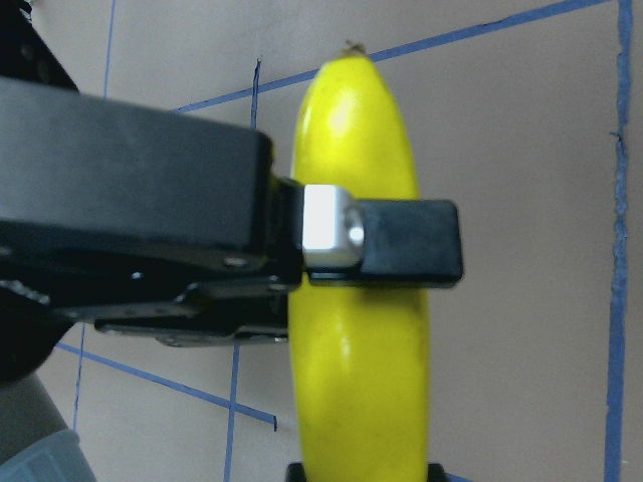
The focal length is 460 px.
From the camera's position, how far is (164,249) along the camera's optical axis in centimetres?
8.4

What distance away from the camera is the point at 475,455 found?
385 millimetres

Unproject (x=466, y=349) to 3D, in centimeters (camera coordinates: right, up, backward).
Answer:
(12.3, -9.5, -39.7)

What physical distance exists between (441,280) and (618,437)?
30.7 centimetres

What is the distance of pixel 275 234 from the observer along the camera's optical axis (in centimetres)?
10.0

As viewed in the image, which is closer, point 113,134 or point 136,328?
point 113,134

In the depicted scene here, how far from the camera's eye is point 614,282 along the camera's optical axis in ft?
1.098

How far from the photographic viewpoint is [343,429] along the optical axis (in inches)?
4.95

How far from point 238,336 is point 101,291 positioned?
5.4 cm

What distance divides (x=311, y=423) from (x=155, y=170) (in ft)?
0.281

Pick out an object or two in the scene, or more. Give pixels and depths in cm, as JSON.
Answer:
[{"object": "banana", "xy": [357, 340], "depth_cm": 12.5}]

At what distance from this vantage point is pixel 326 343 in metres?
0.127

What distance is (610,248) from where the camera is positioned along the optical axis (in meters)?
0.338

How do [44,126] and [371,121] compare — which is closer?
[44,126]

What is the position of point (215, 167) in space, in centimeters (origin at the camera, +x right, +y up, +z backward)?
(-1.9, 1.3, -8.3)

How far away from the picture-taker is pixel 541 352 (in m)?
0.361

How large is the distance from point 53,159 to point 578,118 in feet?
1.245
